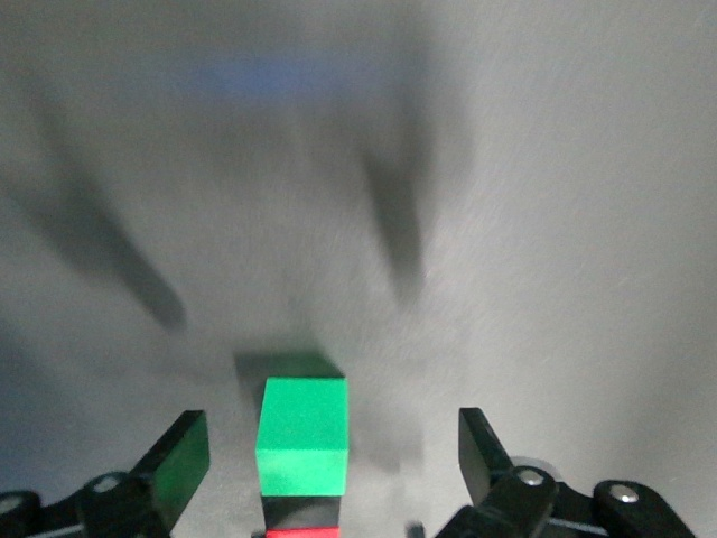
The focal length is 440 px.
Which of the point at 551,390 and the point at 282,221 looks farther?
the point at 551,390

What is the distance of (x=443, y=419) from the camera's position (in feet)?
0.705

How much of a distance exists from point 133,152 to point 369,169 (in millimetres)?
68

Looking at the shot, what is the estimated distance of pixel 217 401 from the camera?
19.3 centimetres

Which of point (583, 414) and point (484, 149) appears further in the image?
point (583, 414)

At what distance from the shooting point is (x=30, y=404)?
185mm

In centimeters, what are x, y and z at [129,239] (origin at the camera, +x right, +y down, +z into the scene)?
(-7.6, -1.1, 14.0)

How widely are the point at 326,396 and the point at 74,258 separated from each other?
103mm

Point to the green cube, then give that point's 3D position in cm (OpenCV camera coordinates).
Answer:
[304, 450], at (-2.0, 6.1, 15.1)

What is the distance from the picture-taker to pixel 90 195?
0.426 ft

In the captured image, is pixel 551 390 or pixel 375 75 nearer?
pixel 375 75

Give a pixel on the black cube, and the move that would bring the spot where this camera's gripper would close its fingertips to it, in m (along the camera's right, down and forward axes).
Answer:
(300, 515), offset (-0.015, 0.040, 0.018)

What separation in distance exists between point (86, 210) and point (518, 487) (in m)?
0.144

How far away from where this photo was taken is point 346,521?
0.901ft

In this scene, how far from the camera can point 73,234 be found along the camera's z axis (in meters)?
0.137

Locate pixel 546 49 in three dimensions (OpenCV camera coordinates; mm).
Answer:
(49, -60, 115)

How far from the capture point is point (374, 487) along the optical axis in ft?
0.820

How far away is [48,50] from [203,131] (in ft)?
0.128

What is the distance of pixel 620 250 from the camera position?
15.8cm
